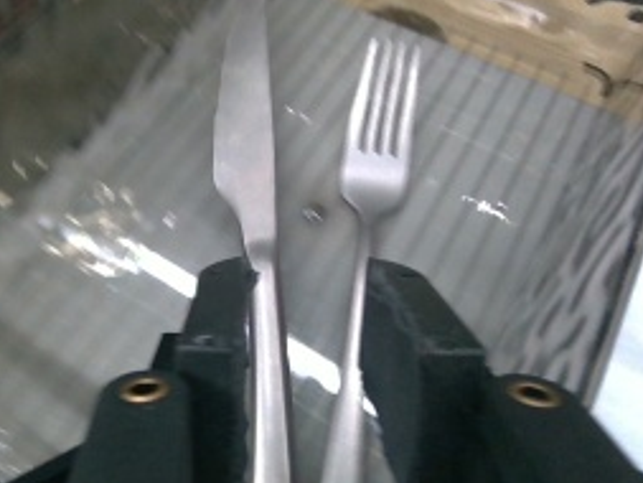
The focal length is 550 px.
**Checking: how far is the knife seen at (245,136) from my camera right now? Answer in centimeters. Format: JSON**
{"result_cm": 21.8}

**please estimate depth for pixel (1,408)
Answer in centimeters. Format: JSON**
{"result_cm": 16.0}

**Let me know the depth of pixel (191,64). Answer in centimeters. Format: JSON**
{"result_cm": 23.1}

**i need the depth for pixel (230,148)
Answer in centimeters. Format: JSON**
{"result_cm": 21.5}

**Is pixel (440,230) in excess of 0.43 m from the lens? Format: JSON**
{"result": false}

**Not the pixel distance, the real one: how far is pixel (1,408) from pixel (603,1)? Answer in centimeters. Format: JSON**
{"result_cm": 26.3}

